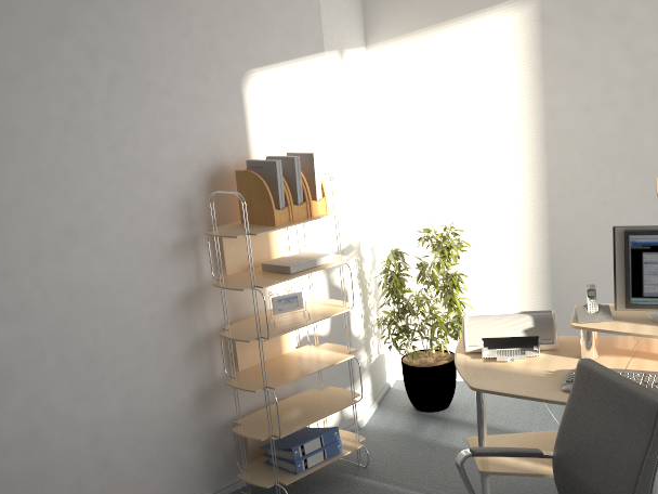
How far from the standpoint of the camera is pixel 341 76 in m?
5.43

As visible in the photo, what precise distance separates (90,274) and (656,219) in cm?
327

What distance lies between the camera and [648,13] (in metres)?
5.36

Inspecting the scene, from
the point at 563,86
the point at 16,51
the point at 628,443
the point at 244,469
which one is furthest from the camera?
the point at 563,86

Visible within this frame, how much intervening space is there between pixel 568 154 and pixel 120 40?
2.73 metres

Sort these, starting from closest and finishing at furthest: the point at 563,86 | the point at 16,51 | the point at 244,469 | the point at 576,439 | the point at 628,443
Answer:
the point at 628,443, the point at 576,439, the point at 16,51, the point at 244,469, the point at 563,86

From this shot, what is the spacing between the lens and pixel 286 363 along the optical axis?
4.87 m

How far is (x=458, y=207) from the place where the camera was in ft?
19.5

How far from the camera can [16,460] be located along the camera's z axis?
4.07m

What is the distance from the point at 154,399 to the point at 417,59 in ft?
8.61

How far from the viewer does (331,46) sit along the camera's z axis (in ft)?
17.3

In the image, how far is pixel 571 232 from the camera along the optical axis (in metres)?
5.76

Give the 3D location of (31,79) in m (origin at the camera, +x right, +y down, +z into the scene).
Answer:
(-1.22, -0.68, 4.00)

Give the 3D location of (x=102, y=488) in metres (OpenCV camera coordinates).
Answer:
(-1.04, 1.10, 4.38)

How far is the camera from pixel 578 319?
422cm

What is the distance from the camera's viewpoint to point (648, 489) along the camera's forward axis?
289 cm

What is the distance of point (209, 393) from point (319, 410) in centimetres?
57

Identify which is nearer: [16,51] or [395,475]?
[16,51]

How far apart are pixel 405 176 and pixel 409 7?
1009 mm

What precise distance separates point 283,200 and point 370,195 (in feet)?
4.78

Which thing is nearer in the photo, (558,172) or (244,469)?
(244,469)

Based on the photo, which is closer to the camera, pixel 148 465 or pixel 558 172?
pixel 148 465

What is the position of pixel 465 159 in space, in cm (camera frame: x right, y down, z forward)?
(83, -53, 586)
